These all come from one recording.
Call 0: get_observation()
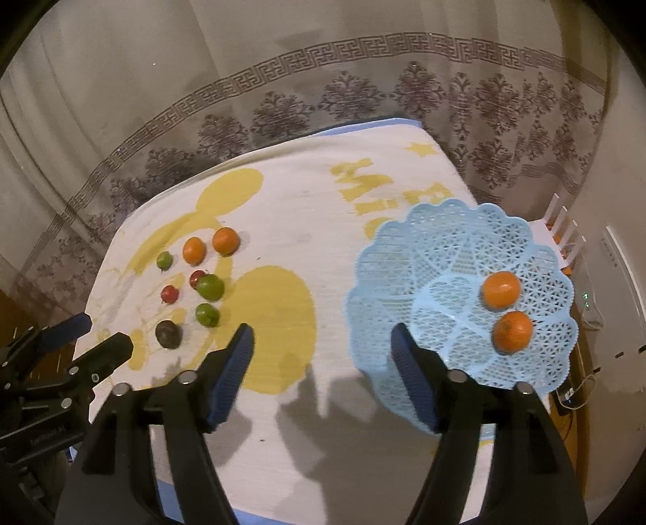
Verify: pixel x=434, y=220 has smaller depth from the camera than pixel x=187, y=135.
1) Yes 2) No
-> 1) Yes
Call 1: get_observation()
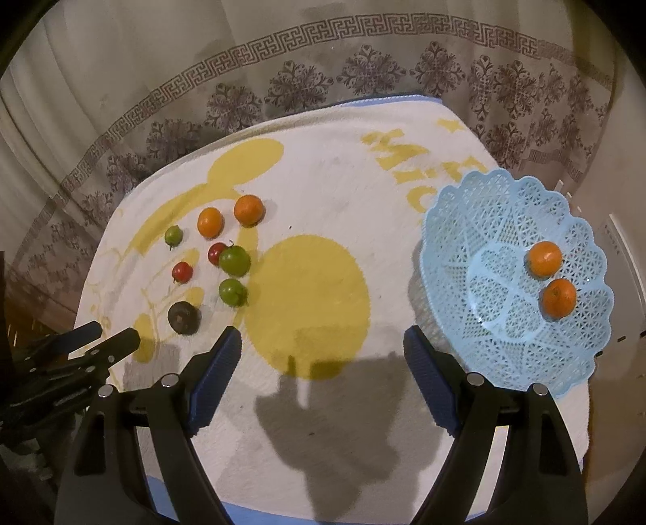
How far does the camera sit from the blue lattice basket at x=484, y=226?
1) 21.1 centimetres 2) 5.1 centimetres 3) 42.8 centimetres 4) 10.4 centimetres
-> 1) 21.1 centimetres
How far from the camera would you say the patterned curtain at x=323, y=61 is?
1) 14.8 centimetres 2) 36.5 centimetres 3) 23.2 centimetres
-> 2) 36.5 centimetres
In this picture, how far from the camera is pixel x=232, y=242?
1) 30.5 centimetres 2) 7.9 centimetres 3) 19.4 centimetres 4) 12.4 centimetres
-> 1) 30.5 centimetres
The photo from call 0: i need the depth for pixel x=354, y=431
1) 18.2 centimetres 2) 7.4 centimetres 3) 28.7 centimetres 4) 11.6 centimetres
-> 1) 18.2 centimetres
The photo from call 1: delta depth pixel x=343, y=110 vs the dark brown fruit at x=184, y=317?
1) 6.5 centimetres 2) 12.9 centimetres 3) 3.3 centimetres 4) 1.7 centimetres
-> 2) 12.9 centimetres
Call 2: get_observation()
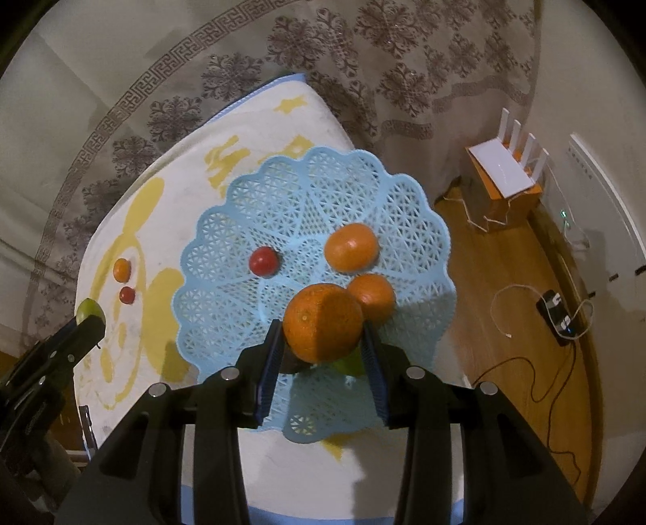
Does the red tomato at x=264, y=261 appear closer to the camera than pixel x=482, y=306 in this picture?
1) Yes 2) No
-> 1) Yes
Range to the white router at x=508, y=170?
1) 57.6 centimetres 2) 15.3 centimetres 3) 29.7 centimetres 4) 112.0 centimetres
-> 1) 57.6 centimetres
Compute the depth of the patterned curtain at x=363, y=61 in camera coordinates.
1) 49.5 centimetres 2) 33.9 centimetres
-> 2) 33.9 centimetres
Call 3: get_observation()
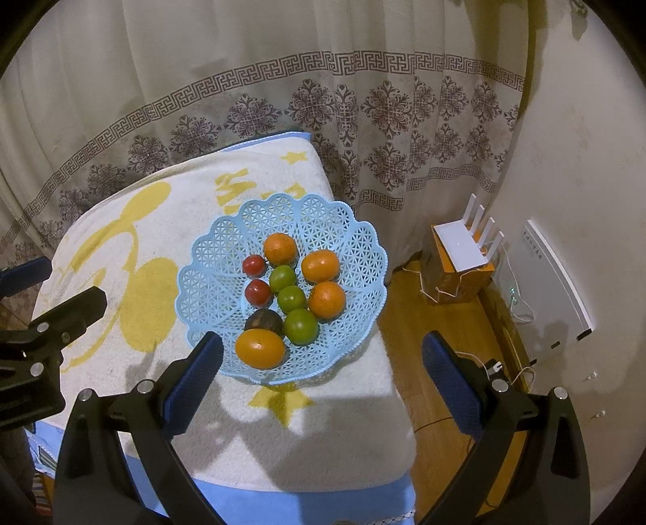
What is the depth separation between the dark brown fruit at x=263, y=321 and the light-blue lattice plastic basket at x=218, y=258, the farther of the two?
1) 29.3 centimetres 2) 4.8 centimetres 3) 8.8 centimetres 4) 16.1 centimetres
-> 2) 4.8 centimetres
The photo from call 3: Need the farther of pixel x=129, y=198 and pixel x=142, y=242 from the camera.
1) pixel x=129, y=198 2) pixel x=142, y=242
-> 1) pixel x=129, y=198
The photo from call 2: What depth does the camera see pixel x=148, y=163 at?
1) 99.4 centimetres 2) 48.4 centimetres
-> 2) 48.4 centimetres
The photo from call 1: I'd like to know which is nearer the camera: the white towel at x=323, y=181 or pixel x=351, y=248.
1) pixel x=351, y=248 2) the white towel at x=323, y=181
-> 1) pixel x=351, y=248
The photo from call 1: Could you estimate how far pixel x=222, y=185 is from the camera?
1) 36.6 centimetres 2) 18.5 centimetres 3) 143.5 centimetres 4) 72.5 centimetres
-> 1) 36.6 centimetres
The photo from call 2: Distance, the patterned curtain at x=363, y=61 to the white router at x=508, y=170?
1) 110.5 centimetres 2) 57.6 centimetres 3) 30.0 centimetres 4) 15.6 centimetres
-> 2) 57.6 centimetres
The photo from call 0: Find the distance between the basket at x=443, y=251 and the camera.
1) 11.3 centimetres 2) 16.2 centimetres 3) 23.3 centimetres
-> 3) 23.3 centimetres
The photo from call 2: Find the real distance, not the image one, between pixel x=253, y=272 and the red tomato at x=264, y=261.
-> 1.6 centimetres
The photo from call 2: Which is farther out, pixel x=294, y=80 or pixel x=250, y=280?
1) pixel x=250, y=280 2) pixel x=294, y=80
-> 2) pixel x=294, y=80
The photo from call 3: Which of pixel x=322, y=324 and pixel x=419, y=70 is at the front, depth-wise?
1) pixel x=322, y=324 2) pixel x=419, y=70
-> 1) pixel x=322, y=324
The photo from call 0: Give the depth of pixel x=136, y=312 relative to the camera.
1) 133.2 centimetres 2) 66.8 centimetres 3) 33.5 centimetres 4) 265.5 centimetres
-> 3) 33.5 centimetres
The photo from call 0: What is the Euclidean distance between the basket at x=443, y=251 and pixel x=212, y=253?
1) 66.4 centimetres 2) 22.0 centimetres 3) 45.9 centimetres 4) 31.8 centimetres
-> 4) 31.8 centimetres
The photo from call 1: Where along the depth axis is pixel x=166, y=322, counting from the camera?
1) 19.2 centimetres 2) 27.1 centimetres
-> 2) 27.1 centimetres
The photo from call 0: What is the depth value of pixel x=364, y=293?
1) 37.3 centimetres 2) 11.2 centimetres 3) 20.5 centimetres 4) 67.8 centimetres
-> 3) 20.5 centimetres
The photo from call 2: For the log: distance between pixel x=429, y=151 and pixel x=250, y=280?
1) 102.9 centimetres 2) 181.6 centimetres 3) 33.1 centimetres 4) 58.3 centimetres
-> 4) 58.3 centimetres
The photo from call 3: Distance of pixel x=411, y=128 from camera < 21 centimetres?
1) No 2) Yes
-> 1) No
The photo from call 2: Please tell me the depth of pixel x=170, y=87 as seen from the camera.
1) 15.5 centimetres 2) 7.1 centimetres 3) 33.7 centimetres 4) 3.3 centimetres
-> 3) 33.7 centimetres
